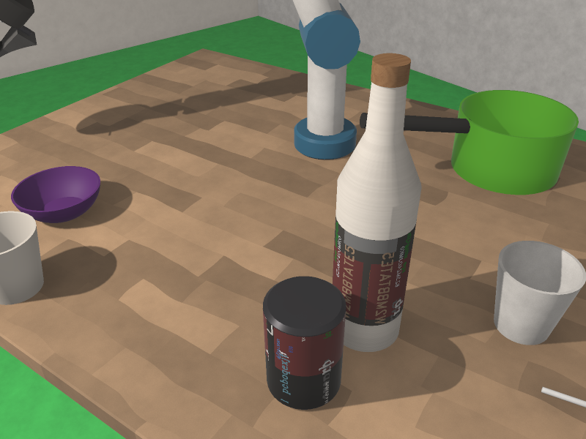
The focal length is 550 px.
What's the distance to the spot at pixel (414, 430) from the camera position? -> approximately 50.3 cm
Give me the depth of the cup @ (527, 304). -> approximately 54.3 cm
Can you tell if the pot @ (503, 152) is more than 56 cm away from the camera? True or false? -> true
